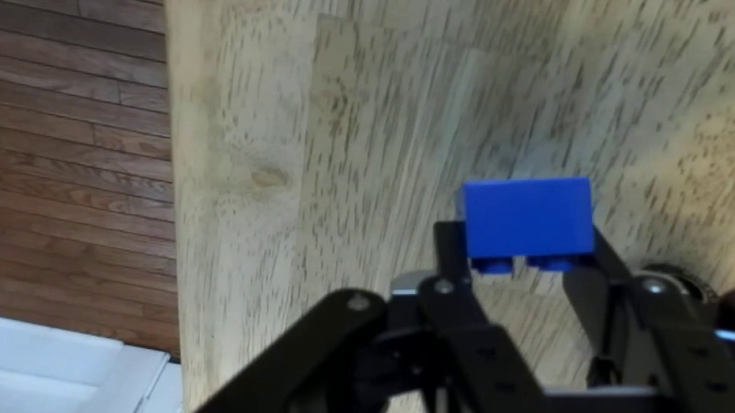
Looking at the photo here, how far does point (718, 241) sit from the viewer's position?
0.180m

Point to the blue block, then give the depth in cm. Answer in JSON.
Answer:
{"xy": [529, 217], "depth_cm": 14.6}

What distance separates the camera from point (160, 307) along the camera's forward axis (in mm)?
1678

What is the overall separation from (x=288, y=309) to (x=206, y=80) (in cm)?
9.4

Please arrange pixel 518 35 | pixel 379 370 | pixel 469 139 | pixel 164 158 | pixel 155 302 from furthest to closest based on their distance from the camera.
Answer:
pixel 155 302 > pixel 164 158 > pixel 469 139 > pixel 518 35 > pixel 379 370

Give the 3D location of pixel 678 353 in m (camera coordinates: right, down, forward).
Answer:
(0.052, 0.024, 0.093)

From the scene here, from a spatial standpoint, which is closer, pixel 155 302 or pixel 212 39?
pixel 212 39

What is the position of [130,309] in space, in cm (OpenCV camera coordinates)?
(-66.3, 29.1, 170.0)

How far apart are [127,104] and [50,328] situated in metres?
0.874

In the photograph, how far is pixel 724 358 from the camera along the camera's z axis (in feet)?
0.300

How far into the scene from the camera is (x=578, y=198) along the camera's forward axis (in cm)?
14.5

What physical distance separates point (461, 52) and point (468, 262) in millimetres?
58

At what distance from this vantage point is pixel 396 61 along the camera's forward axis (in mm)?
160

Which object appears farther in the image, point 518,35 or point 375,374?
point 518,35

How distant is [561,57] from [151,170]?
4.459 ft

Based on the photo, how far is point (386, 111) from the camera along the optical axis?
170 millimetres

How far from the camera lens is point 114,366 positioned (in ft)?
5.653

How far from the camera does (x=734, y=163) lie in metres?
0.164
